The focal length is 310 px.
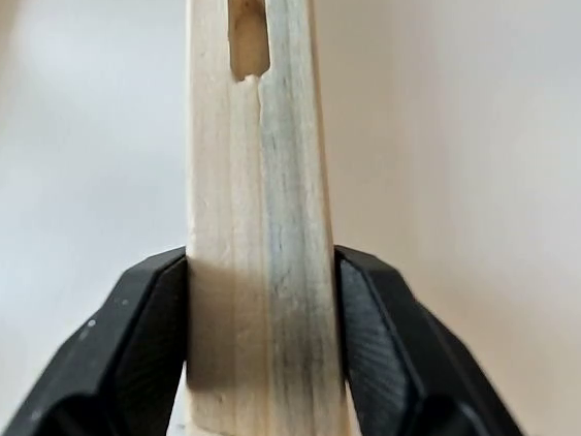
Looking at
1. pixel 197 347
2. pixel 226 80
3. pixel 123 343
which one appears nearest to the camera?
pixel 123 343

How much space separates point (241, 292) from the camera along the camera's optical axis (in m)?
0.079

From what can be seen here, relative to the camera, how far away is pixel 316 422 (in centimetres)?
7.2

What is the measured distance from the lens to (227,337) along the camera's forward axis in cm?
7.7

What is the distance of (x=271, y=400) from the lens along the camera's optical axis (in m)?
0.073

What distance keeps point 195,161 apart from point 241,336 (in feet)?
0.166

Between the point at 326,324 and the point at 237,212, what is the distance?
3.8 cm

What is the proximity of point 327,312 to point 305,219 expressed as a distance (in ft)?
0.080

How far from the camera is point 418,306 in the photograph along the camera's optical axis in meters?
0.063

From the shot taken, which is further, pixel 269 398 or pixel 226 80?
pixel 226 80

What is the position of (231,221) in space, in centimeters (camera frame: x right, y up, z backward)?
(-1.6, -0.1, -8.5)

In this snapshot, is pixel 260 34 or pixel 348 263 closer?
pixel 348 263

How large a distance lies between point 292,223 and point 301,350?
0.032 metres

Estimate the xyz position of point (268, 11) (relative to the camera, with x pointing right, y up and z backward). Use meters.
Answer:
(-0.007, 0.064, -0.101)

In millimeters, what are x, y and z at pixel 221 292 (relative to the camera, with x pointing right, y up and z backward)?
(-18, -20, -80)

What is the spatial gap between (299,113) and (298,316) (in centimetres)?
5.7

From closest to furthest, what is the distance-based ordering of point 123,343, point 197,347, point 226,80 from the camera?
point 123,343 → point 197,347 → point 226,80

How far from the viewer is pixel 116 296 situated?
0.209 ft

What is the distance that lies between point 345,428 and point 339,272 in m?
0.037

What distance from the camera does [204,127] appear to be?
9.3 cm

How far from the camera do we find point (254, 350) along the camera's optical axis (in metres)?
0.075

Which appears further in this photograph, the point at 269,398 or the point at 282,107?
the point at 282,107

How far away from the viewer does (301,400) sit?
2.86 inches
